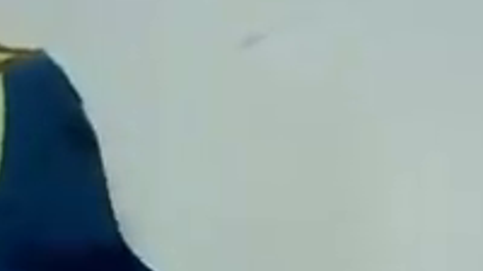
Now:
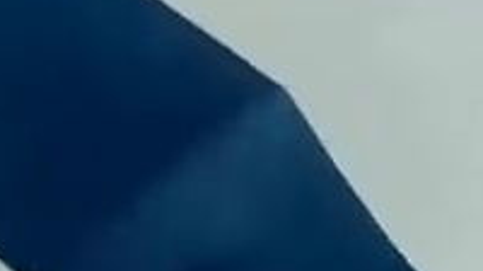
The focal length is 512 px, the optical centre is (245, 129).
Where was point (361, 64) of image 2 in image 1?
out of view
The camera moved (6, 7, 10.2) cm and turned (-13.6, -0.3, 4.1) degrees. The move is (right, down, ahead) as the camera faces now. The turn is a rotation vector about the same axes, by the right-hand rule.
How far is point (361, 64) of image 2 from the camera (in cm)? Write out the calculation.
In image 1: out of view, so can't triangulate
Estimated depth ≈ 18.4 cm
